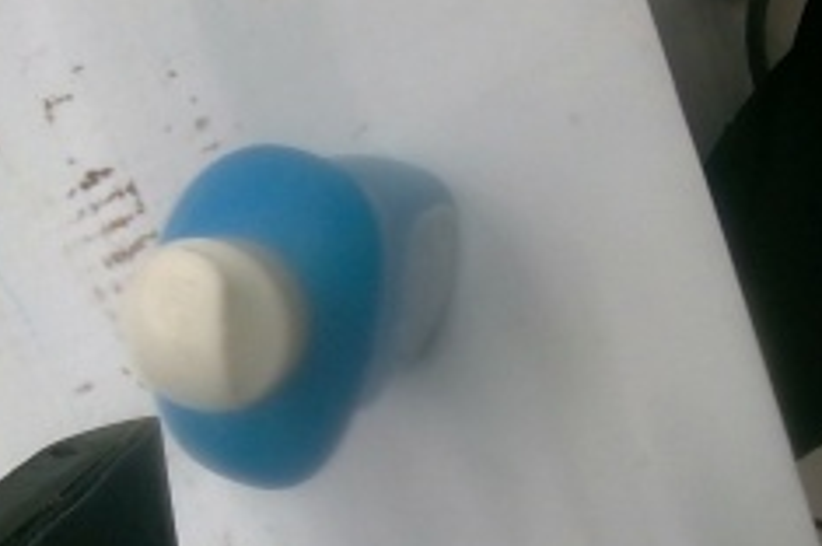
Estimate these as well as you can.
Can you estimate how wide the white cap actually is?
3.1 centimetres
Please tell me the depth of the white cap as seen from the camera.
13.1 centimetres
